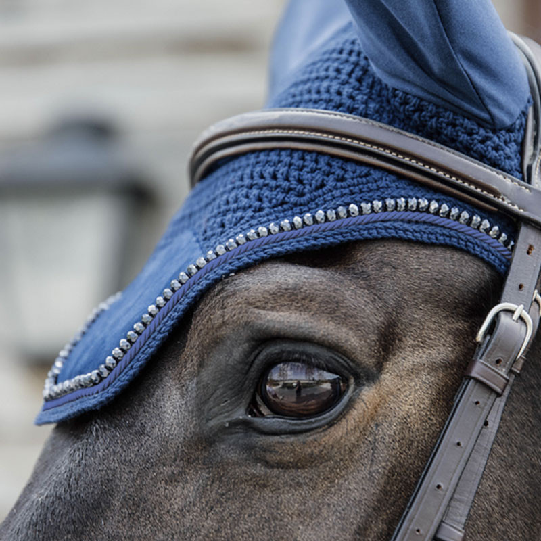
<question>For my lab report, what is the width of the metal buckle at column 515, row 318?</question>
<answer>22 mm</answer>
